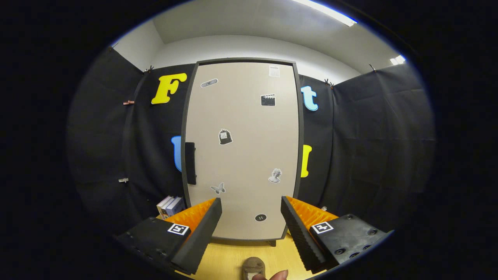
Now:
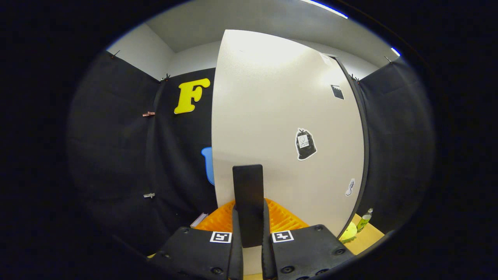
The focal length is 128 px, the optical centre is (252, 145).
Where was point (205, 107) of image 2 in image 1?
[178, 100]
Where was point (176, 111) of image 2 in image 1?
[153, 101]
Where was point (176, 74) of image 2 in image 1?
[159, 67]
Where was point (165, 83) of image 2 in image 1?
[148, 75]
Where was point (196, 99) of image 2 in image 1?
[172, 92]
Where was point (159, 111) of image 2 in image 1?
[138, 100]
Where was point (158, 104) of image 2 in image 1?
[138, 94]
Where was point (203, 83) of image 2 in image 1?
[180, 78]
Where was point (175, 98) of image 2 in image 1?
[154, 89]
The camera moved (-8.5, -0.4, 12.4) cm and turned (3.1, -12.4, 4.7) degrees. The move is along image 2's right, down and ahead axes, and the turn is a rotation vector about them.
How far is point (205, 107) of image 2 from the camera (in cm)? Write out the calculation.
Same point in image 1: (178, 100)
Lens distortion: too large to triangulate
Depth ≈ 80.8 cm
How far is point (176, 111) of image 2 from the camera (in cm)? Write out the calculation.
Same point in image 1: (153, 101)
Lens distortion: too large to triangulate
Depth ≈ 81.8 cm
